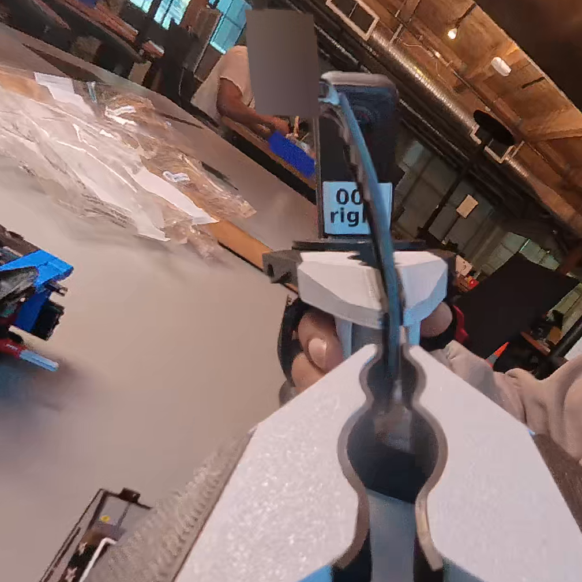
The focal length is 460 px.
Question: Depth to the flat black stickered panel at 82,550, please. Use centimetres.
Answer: 17.1 centimetres

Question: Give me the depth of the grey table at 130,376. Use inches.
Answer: 12.3 inches

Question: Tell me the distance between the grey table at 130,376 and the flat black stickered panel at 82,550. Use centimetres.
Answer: 14.8 centimetres

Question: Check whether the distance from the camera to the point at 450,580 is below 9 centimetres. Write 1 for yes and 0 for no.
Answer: 1

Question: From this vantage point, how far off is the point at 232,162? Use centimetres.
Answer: 136.1 centimetres

